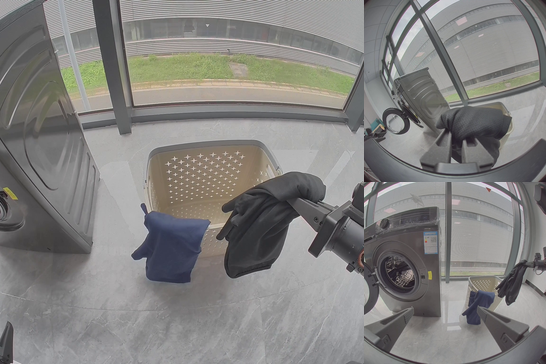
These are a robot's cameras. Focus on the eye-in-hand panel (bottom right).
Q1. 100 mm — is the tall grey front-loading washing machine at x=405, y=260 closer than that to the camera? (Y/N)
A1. N.

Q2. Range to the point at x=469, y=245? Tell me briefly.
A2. Along the camera's viewing axis, the point at x=469, y=245 is 1098 mm out.

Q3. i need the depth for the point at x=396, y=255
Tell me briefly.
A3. The camera sees the point at x=396, y=255 at a depth of 278 mm.

